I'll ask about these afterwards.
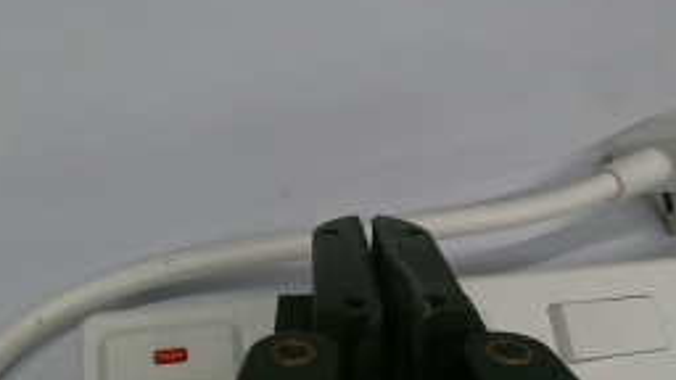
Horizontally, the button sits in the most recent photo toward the right.
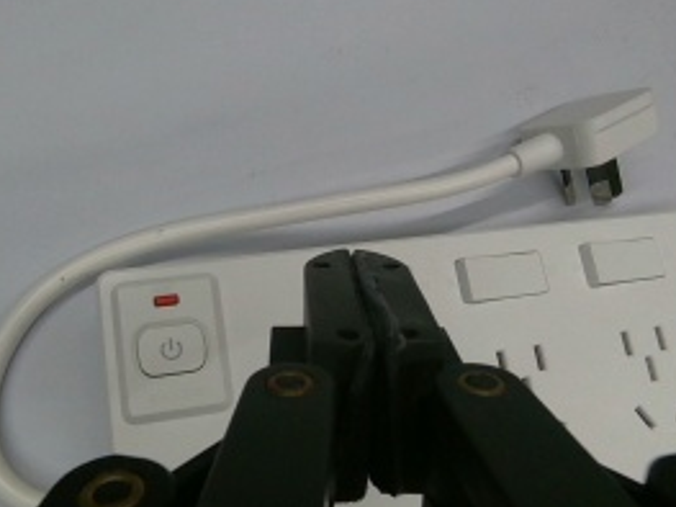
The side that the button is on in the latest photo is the left.
